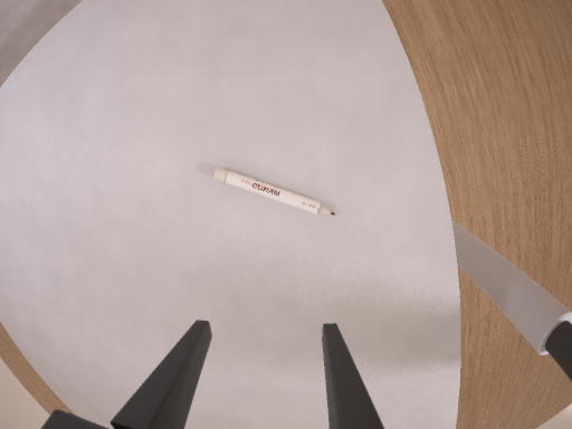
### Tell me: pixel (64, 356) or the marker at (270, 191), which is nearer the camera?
the marker at (270, 191)

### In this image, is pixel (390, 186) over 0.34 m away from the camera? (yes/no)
no

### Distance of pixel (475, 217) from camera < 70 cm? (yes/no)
no

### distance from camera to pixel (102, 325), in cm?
32.7 cm

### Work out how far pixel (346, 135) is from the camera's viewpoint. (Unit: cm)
23.9 cm

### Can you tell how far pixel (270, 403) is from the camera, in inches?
13.8 in

